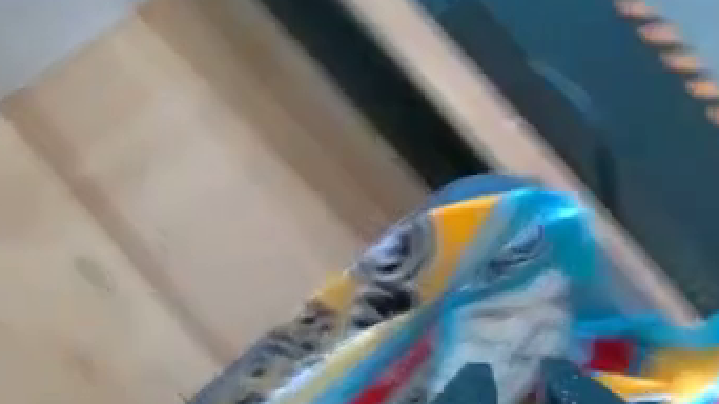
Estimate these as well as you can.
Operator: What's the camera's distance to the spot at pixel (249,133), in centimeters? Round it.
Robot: 26
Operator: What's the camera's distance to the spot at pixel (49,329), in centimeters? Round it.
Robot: 24
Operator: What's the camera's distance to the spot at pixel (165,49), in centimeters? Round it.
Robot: 26
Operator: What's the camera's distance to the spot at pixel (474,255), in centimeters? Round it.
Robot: 15
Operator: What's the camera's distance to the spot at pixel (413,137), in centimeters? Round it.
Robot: 25
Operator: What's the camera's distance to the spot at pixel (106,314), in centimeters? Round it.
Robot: 24
